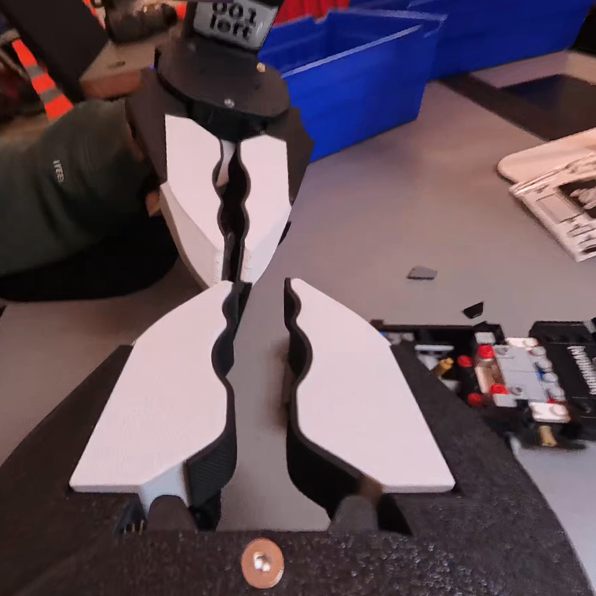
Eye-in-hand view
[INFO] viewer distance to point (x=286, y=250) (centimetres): 32.9
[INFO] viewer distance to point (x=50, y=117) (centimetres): 188.1
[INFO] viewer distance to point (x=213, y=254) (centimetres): 15.4
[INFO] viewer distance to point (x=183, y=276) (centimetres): 31.6
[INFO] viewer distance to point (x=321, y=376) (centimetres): 8.6
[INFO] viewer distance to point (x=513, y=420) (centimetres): 17.9
